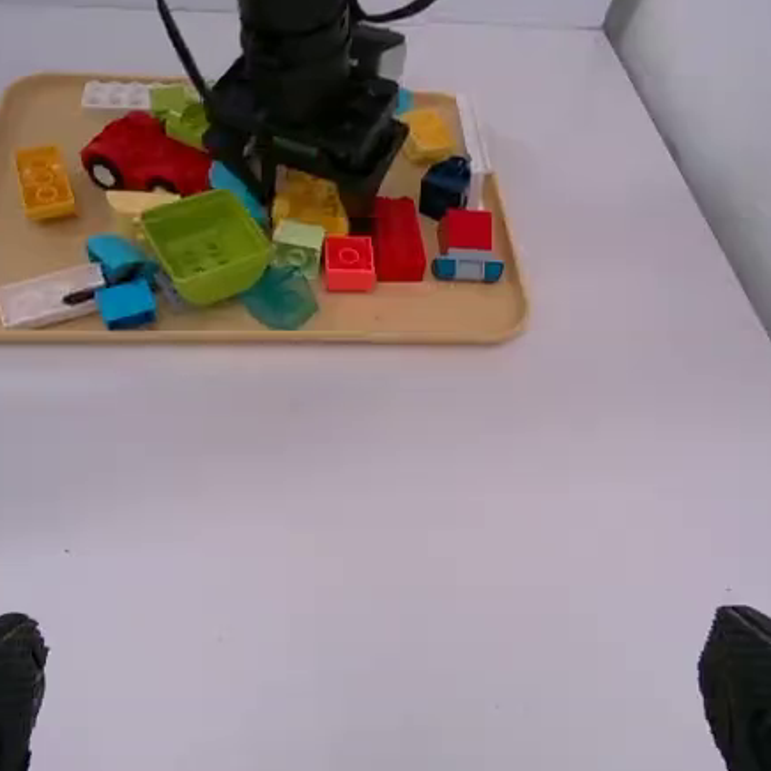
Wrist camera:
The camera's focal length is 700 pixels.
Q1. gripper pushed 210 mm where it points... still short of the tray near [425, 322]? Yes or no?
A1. yes

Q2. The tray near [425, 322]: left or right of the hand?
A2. right

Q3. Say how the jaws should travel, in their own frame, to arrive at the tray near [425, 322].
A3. right: 32 mm, then down: 87 mm, then forward: 372 mm

